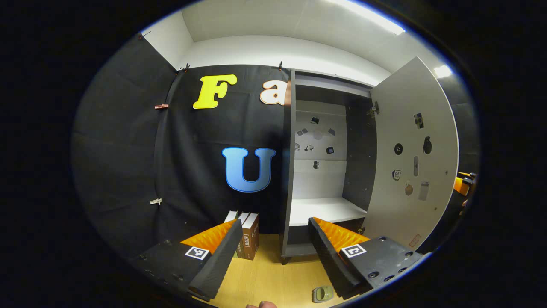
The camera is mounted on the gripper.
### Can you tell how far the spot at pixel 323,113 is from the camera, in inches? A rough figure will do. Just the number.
29

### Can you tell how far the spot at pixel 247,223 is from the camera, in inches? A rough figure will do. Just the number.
21

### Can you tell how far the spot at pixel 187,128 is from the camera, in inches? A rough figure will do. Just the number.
28

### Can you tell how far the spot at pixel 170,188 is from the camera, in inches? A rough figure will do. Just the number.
26

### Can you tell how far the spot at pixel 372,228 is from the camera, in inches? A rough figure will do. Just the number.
14

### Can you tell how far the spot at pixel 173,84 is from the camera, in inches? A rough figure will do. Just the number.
26

